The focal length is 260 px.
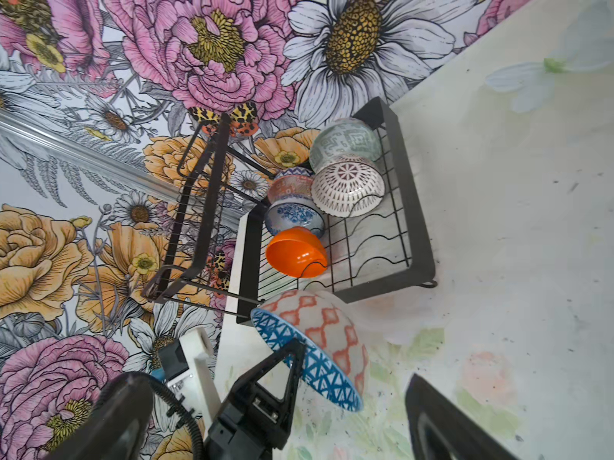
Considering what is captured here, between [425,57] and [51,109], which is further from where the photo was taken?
[51,109]

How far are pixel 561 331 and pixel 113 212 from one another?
2.918 ft

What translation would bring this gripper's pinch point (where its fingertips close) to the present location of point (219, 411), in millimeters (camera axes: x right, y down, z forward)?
(-68, 97, 124)

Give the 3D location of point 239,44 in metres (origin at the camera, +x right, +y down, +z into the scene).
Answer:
(-0.119, -0.295, 0.443)

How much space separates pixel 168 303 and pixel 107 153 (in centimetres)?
43.2

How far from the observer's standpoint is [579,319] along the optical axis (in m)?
0.249

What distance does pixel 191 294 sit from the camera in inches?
29.93

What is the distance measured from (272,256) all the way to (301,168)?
0.171 meters

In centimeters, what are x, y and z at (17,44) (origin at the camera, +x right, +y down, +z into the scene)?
(-54.1, -32.4, 43.5)

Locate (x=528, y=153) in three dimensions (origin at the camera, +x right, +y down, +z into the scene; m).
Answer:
(0.243, -0.078, 0.321)

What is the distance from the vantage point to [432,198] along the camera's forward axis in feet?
1.271

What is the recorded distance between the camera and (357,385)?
189mm

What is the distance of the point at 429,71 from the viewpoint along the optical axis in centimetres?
48.2

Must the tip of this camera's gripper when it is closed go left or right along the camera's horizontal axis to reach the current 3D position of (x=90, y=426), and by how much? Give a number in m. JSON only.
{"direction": "left", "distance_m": 0.046}

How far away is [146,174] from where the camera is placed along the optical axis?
735mm

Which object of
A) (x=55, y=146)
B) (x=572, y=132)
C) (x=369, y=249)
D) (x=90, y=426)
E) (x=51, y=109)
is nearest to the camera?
(x=90, y=426)

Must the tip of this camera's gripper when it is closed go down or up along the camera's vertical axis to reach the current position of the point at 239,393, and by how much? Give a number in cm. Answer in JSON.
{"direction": "down", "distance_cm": 9.1}

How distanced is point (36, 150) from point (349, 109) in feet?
2.551

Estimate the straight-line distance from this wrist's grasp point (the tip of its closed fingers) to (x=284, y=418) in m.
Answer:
0.184

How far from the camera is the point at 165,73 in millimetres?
484

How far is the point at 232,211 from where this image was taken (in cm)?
90.7

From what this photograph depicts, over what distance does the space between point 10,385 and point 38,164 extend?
48.2cm

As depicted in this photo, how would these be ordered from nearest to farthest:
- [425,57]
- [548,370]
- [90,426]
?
[90,426]
[548,370]
[425,57]

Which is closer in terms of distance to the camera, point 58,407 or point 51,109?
point 58,407

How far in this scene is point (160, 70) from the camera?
18.90 inches

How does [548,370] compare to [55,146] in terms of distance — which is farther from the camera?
[55,146]

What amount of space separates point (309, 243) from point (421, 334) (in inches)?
7.73
